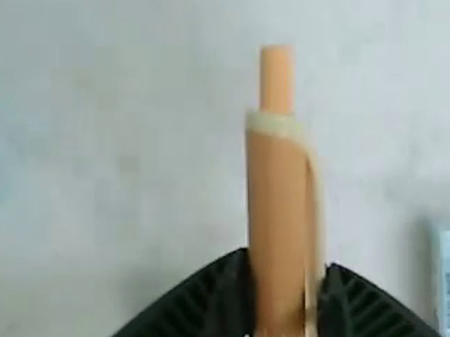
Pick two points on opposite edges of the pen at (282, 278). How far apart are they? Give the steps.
Physical size ≈ 1.4 cm
Opposite edges: (253, 279), (318, 278)
Size in the image = √((318 − 253)² + (279 − 278)²) = 65 px
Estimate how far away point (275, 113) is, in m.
0.122
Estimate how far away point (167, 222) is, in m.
0.185
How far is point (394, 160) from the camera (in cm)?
18.4
